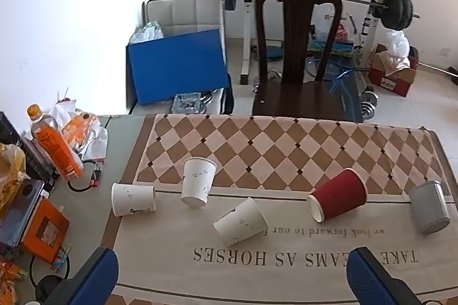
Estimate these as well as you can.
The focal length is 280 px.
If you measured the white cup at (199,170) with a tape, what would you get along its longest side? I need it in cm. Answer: 10.6
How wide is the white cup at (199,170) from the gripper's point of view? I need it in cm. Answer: 6.1
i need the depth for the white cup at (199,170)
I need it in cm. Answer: 58.3
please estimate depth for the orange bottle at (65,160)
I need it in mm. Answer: 592
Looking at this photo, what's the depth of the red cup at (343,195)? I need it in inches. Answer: 20.7
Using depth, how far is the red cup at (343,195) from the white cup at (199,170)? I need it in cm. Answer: 30.0
